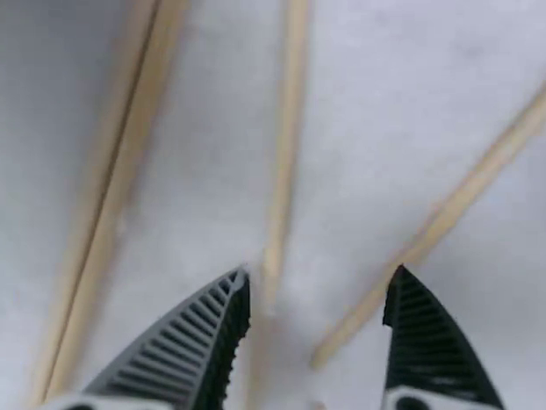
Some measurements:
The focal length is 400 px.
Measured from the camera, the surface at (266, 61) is 0.109 m away.
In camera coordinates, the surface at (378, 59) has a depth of 0.108 m.
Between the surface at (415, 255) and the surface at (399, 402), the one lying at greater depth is the surface at (415, 255).
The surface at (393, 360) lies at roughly 0.083 m from the camera.
